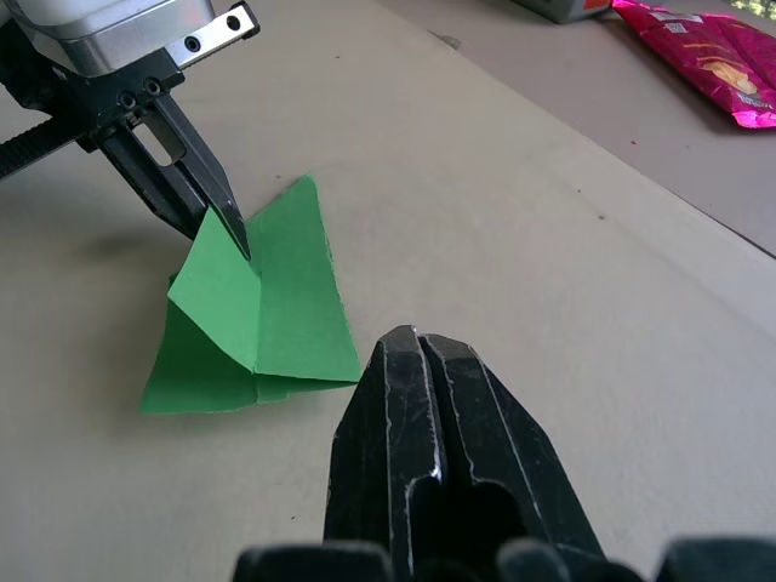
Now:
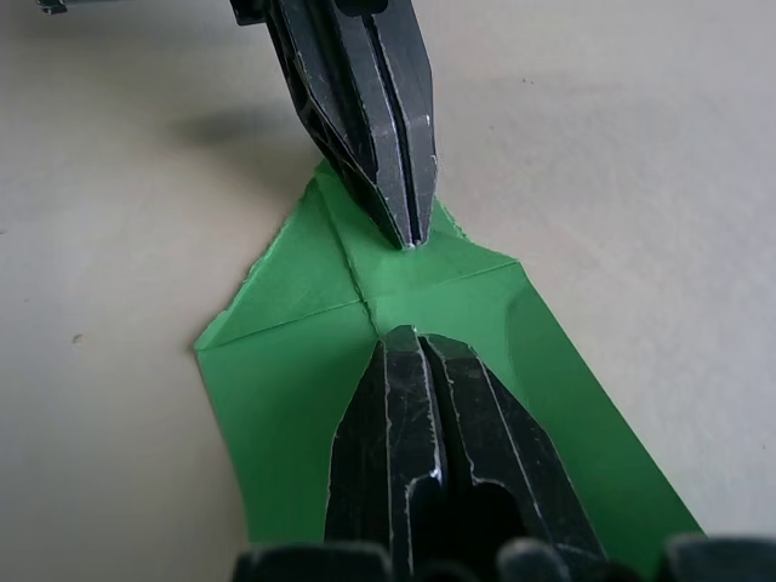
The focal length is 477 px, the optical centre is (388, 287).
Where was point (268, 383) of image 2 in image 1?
[129, 376]
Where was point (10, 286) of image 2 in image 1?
out of view
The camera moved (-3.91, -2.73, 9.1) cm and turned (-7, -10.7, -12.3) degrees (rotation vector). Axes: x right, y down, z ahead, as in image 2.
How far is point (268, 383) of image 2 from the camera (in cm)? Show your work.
Same point in image 1: (129, 376)
Lens distortion: small
With the camera's turn undone = (129, 376) rotated by (7, 10.7, 12.3) degrees = (230, 269)
Disparity in y = 269 - 383 = -114 px
Pixels from centre = 269 - 287 = -18 px
Depth = (focal length * move down - pixels from centre * move ahead) / disparity = (477 * (-2.73) - (-18) * 9.1) / (-114) = (-1302.21 - (-163.8)) / (-114) = -1138.41 / (-114) = 10.0 cm
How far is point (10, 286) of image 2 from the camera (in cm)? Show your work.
Same point in image 1: out of view, so can't triangulate
Depth ~ 10.4 cm
